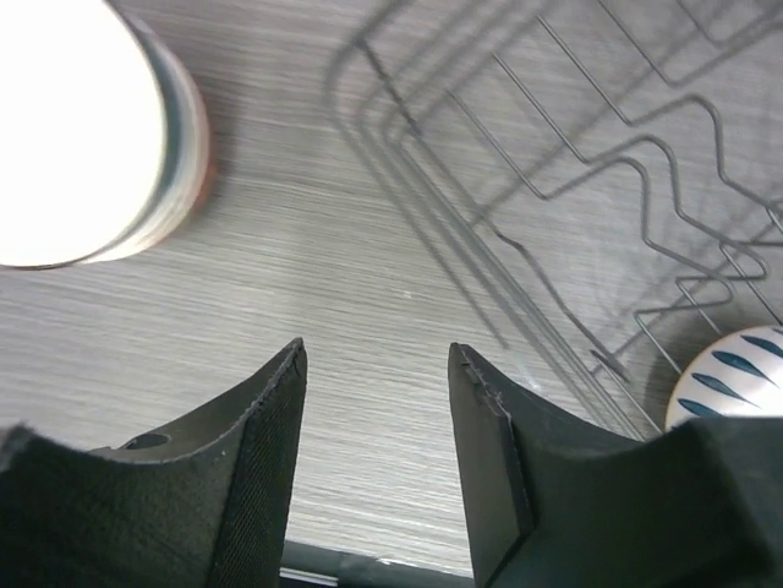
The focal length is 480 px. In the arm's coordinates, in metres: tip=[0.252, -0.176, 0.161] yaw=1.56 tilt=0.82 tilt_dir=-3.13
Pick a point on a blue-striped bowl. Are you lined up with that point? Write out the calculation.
Blue-striped bowl: at (735, 376)
Where the gripper would land if it went straight down: (389, 312)
Offset right in the picture ≈ 0.173 m
Offset up in the picture ≈ -0.026 m
Picture right, in the arm's axes = (cos(yaw), sin(yaw)) = (cos(1.56), sin(1.56)) = (0.011, 1.000)
Picture up, in the arm's axes = (-sin(yaw), cos(yaw)) = (-1.000, 0.011)
Move = offset right · picture right + offset up · picture up = 0.173 · (0.011, 1.000) + (-0.026) · (-1.000, 0.011) = (0.028, 0.173) m
Target = tip + move = (0.252, -0.176) + (0.028, 0.173) = (0.280, -0.003) m
Length of the move = √(0.028² + 0.173²) = 0.175 m
Lined up (within 0.02 m)? 0.175 ≥ 0.02, so no
